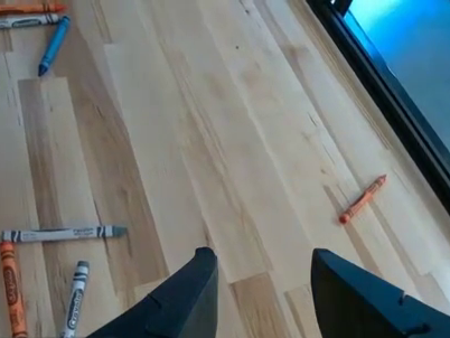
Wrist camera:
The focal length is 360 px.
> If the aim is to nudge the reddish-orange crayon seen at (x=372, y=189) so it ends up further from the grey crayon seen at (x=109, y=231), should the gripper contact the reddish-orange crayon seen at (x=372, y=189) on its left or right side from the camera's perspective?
left
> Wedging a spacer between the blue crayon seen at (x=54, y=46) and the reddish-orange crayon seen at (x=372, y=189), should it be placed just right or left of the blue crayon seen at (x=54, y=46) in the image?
right
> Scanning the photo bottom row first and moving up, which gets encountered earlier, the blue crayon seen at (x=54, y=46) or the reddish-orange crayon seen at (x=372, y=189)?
the reddish-orange crayon
